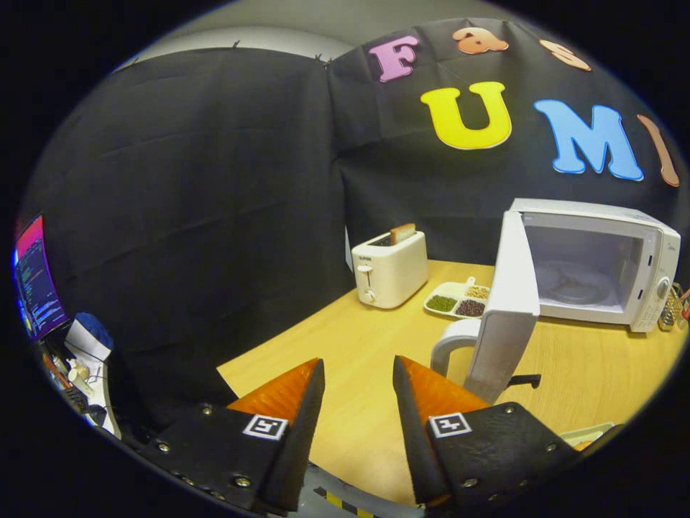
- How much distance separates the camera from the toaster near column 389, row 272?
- Close to 52.7 centimetres.
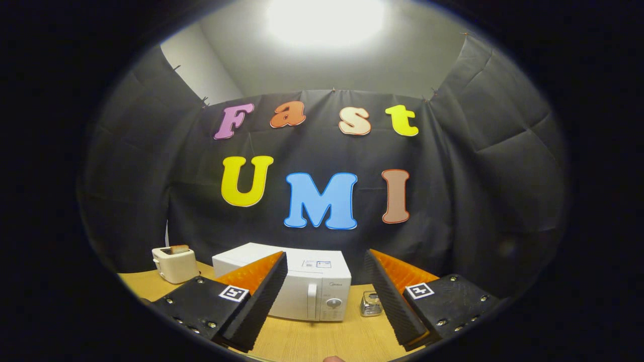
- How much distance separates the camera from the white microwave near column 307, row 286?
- Close to 33.8 centimetres.
